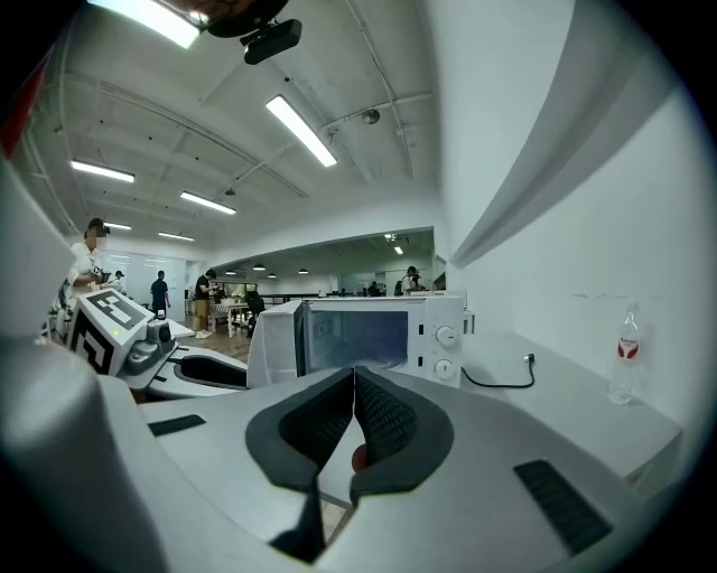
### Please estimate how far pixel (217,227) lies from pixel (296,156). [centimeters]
512.2 centimeters

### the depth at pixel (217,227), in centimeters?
523.3 centimeters

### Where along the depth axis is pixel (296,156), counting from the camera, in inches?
93.7 inches

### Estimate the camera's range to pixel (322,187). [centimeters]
335.4 centimeters

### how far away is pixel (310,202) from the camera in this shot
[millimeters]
3616 millimeters

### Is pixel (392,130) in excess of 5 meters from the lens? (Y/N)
N

